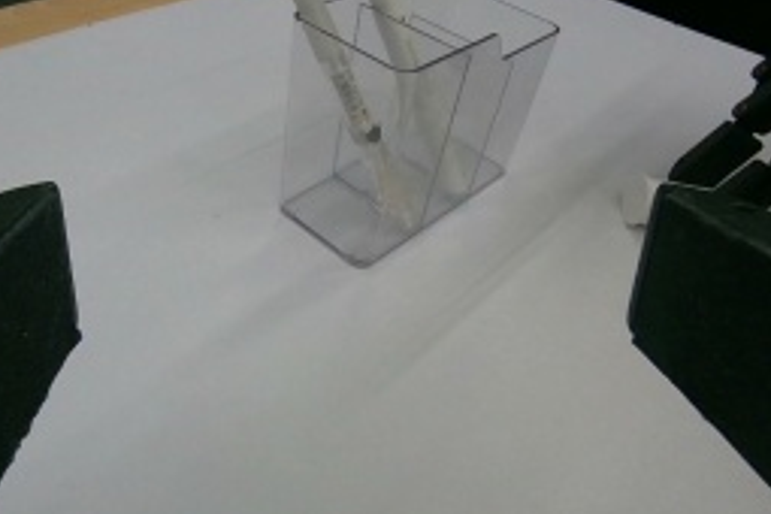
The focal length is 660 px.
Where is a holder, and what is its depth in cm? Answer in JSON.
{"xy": [370, 191], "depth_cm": 28.5}
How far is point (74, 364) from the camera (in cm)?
25.3
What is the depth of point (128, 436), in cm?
23.3
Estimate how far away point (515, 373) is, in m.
0.270
